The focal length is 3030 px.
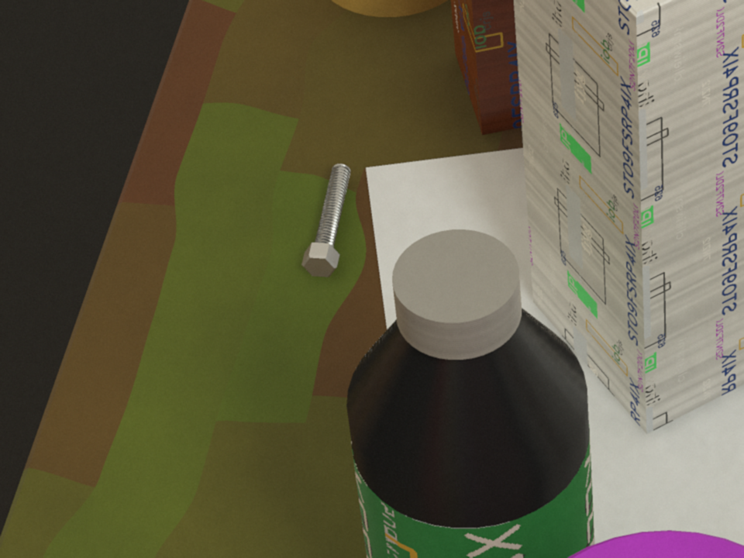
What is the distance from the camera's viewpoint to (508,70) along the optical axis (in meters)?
0.932

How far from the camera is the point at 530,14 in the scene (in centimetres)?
80.5

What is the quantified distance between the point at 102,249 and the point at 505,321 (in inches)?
9.87

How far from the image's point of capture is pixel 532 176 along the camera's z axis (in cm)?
85.5

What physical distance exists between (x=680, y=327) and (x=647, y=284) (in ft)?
0.086

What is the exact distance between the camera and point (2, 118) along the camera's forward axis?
230.4 centimetres

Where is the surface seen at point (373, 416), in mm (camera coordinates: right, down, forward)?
(0, 33, 733)

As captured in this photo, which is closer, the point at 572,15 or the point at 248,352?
the point at 572,15

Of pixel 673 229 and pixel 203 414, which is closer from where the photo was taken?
pixel 673 229

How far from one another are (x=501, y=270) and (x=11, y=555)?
8.20 inches

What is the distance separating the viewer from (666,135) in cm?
78.0

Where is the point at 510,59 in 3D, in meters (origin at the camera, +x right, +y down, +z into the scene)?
(0.042, -0.067, 0.929)

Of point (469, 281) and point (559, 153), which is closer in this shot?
point (469, 281)

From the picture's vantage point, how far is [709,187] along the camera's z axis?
2.637 feet

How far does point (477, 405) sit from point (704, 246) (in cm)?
12.5

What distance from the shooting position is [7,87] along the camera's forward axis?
2.327 metres

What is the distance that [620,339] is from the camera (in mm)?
848
